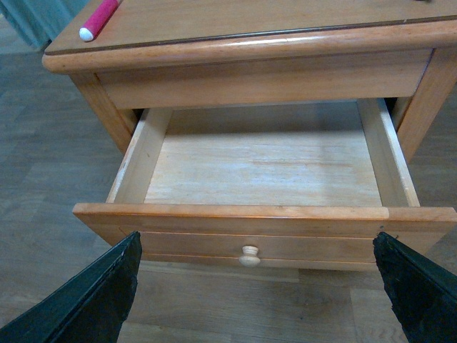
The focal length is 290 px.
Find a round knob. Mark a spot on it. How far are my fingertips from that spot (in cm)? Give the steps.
Where the fingertips would meet: pixel (251, 238), depth ≈ 10.0 cm
Round knob: pixel (250, 260), depth ≈ 31.1 cm
Forward = object depth - fingertip depth = 31.1 - 10.0 = 21.1 cm
Right of the fingertips ≈ 1.6 cm
Down from the fingertips ≈ 7.1 cm
Straight-line distance = √(forward² + right² + down²) = √(21.1² + 1.6² + 7.1²) = 22.3 cm
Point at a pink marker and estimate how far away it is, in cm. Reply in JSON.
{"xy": [93, 26], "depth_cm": 33.0}
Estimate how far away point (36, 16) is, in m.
1.374
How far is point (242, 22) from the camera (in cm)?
30.1
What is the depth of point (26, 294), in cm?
69.5
